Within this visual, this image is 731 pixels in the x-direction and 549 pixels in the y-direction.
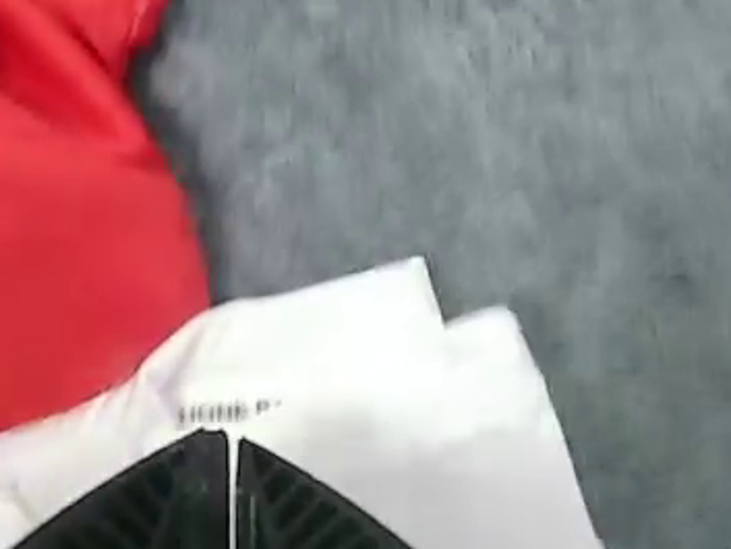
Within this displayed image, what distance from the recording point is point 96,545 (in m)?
0.103

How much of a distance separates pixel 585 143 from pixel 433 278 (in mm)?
42

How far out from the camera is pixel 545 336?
20.2 cm

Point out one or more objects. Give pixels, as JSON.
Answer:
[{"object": "white shirt", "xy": [442, 452]}]

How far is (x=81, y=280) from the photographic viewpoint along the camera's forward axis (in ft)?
0.530

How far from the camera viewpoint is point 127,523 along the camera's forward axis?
0.108 metres

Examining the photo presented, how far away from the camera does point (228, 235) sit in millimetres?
187

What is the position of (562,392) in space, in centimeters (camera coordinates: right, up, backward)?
(4.2, -2.5, -20.3)

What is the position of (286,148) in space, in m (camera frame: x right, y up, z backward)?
(-0.016, 0.025, -0.188)

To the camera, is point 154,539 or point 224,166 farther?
point 224,166

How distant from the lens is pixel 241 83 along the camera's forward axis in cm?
18.6

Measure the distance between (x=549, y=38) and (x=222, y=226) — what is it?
0.255 ft

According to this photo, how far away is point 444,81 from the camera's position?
0.636ft

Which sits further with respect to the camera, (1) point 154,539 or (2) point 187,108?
(2) point 187,108

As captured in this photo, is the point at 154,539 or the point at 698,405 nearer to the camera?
the point at 154,539

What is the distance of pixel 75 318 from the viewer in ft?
0.537

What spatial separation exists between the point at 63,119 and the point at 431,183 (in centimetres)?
7.5
